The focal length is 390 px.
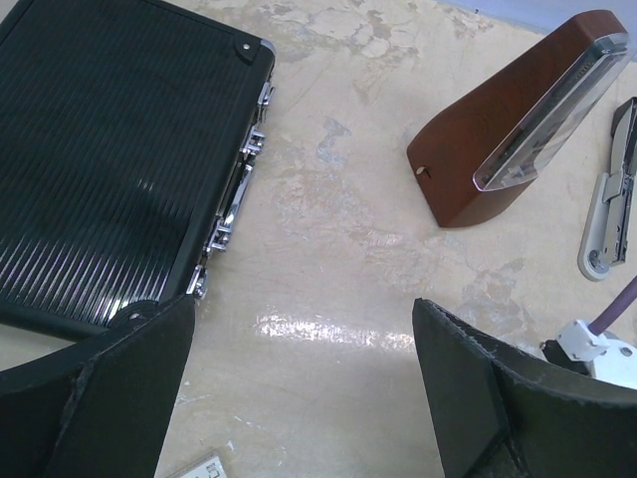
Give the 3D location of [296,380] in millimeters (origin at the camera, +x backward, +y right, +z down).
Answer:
(-326, -24, 117)

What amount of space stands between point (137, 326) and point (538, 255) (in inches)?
17.15

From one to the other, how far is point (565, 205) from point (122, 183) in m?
0.477

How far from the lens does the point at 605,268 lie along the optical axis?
441 millimetres

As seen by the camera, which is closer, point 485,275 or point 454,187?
point 454,187

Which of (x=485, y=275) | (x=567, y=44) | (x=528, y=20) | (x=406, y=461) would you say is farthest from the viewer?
(x=528, y=20)

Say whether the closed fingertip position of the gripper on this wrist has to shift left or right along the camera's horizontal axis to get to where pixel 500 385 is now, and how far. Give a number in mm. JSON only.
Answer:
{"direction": "right", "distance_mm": 44}

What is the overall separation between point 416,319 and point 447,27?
51.0 cm

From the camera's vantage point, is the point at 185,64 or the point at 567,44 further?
the point at 185,64

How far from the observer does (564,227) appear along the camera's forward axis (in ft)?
1.491

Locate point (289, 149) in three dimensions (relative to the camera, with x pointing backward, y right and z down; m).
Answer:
(-0.397, -0.037, -0.094)

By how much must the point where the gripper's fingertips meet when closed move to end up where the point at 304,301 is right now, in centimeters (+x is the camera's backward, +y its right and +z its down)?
(-20.1, -1.1, 2.9)

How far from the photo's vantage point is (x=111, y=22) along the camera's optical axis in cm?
32.5

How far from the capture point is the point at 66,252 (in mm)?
259

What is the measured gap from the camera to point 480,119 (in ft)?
1.088

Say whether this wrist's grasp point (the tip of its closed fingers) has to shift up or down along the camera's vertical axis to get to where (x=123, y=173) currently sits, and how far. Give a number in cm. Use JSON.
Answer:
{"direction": "up", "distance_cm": 7.5}

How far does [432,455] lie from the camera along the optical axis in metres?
0.333

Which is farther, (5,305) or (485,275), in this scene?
(485,275)

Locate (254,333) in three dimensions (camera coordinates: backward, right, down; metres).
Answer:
(-0.330, -0.060, 0.077)

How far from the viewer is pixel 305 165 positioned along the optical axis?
0.396 m

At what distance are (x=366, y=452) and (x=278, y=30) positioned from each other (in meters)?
0.446

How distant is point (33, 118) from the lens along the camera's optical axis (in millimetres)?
281

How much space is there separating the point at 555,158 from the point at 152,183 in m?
0.471

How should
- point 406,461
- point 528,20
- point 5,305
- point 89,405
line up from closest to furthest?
point 89,405 < point 5,305 < point 406,461 < point 528,20

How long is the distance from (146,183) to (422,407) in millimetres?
297

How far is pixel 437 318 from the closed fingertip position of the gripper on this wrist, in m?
0.051

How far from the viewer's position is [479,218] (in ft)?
1.327
